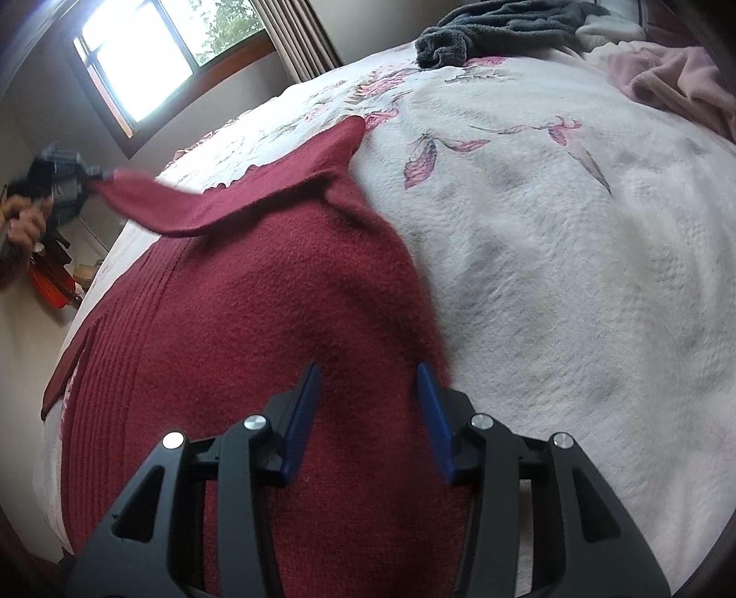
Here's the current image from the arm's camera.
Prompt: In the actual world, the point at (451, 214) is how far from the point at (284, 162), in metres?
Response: Roughly 0.26 metres.

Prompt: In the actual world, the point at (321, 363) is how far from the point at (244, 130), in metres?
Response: Roughly 0.99 metres.

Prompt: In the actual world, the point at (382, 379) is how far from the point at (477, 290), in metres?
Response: Roughly 0.05 metres.

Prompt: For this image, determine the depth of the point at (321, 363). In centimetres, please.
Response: Roughly 12 centimetres.

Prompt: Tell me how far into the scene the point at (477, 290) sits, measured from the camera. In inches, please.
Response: Roughly 4 inches.

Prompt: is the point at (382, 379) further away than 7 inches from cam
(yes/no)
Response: No.

